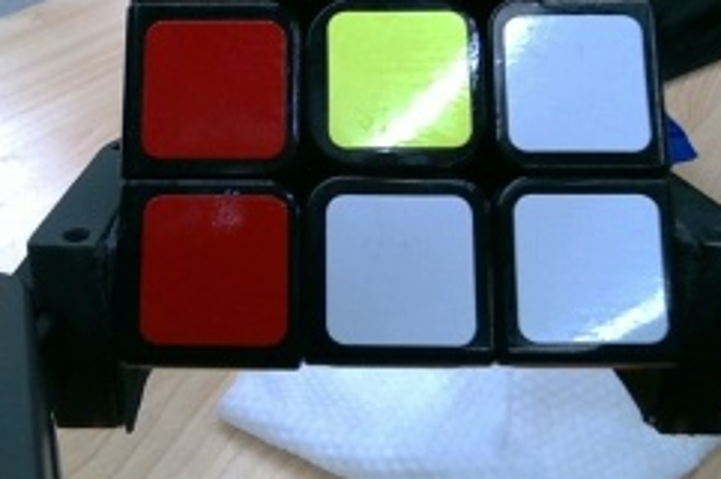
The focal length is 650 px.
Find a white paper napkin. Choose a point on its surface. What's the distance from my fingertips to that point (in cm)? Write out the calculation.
Where the fingertips would meet: pixel (353, 176), depth ≈ 11.2 cm
White paper napkin: pixel (495, 444), depth ≈ 19.4 cm
Forward = object depth - fingertip depth = 19.4 - 11.2 = 8.2 cm
Right of the fingertips ≈ 5.0 cm
Down from the fingertips ≈ 8.2 cm
Distance = √(forward² + right² + down²) = √(8.2² + 5.0² + 8.2²) = 12.6 cm
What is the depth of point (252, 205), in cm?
7.2
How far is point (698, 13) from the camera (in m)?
0.127
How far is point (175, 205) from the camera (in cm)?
7.3
